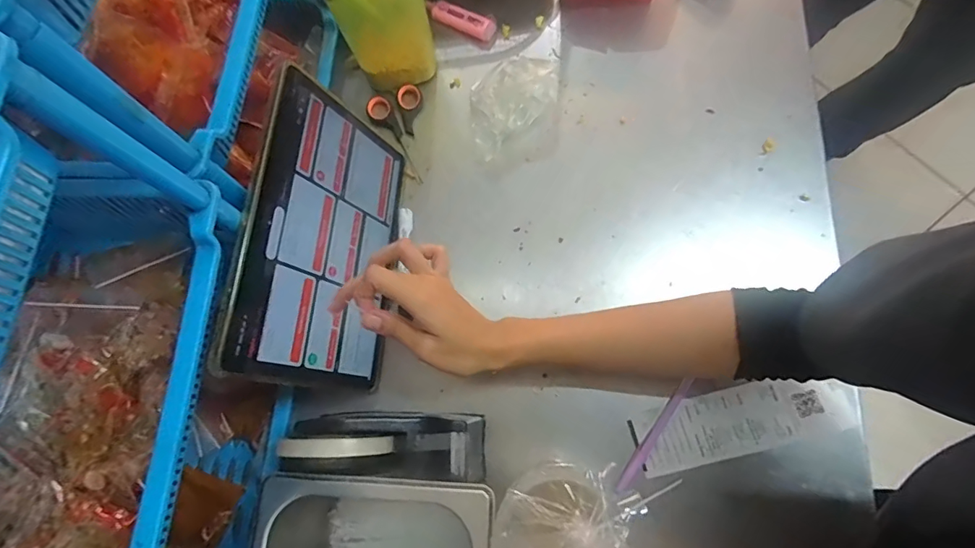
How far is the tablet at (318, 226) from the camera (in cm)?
42.2
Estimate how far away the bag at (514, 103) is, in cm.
51.7
